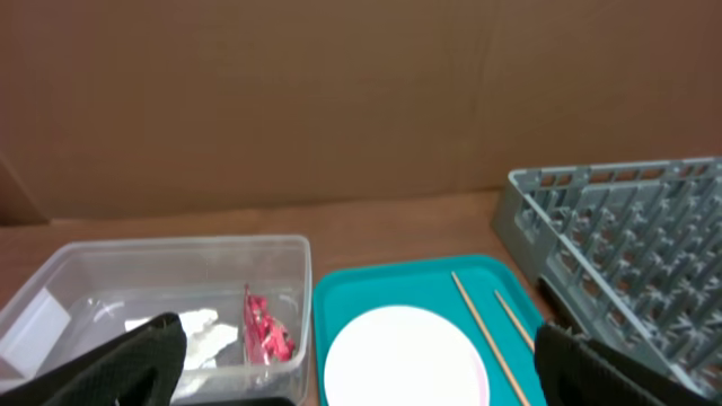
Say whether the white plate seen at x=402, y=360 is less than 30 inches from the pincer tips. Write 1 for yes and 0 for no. 1
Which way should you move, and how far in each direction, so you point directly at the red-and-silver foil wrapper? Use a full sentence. Pointing the fingers straight at the red-and-silver foil wrapper calls for a shift of 4.3 inches to the left and 10.4 inches down.
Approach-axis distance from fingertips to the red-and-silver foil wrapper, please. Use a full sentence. Along the gripper's pointing direction, the red-and-silver foil wrapper lies ahead of the fingertips by 9.5 inches.
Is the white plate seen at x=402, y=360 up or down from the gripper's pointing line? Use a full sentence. In the tool frame, pointing straight at the white plate seen at x=402, y=360 requires the gripper to move down.
